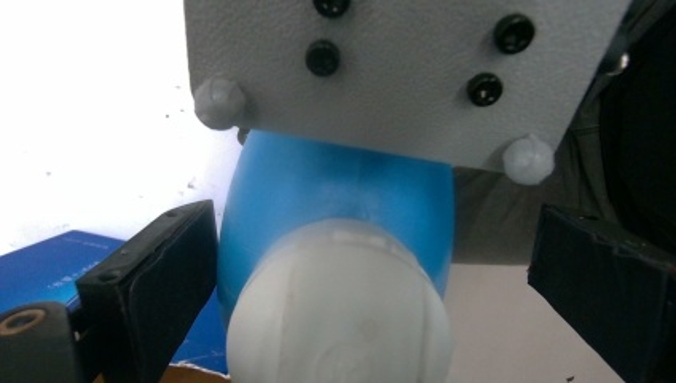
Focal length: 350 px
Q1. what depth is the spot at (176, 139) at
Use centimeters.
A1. 36.5 cm

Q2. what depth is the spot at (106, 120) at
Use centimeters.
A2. 36.2 cm

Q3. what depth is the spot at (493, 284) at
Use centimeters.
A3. 109.3 cm

